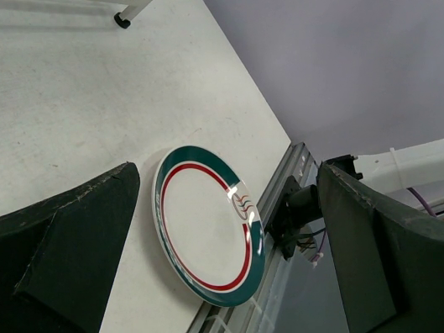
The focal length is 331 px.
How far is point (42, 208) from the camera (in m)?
0.092
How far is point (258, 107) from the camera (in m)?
0.758
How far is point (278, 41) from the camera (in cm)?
81.1
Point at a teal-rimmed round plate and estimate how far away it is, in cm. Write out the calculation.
Location: (207, 223)
Edge pixels: (171, 151), (245, 300)
Size in pixels = sqrt((245 - 171)**2 + (300 - 151)**2) = 166 px
Actual size ~ 19.3 cm
Distance = focal length * actual size / size in pixels = 331 * 19.3 / 166 = 38.5 cm
